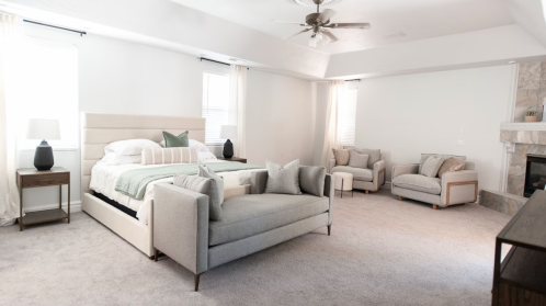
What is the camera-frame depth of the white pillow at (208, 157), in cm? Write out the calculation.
Opposite edges: (198, 159), (217, 158)
Physical size parallel to the image plane ≈ 30.4 cm
Size in pixels = √((217 - 198)² + (159 - 158)²) = 19 px
Focal length ≈ 310 px
Depth = focal length × physical size / size in pixels = 310 × 30.4 / 19 = 496.0 cm
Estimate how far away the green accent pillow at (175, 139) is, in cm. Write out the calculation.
Opposite edges: (164, 139), (188, 138)
Physical size parallel to the image plane ≈ 37.1 cm
Size in pixels = √((188 - 164)² + (139 - 138)²) = 24 px
Depth = focal length × physical size / size in pixels = 310 × 37.1 / 24 = 479.2 cm
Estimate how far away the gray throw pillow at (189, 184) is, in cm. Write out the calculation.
Opposite edges: (173, 179), (209, 186)
Physical size parallel to the image plane ≈ 32.4 cm
Size in pixels = √((209 - 173)² + (186 - 179)²) = 37 px
Depth = focal length × physical size / size in pixels = 310 × 32.4 / 37 = 271.5 cm
